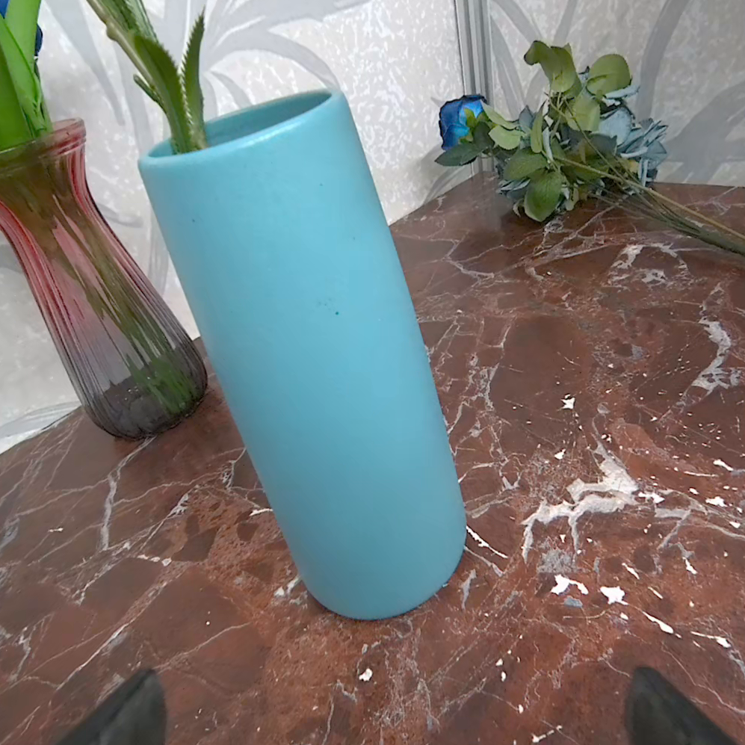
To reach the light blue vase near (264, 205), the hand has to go left.
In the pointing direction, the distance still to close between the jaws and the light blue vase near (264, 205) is 10 cm.
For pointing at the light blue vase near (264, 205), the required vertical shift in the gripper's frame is up.
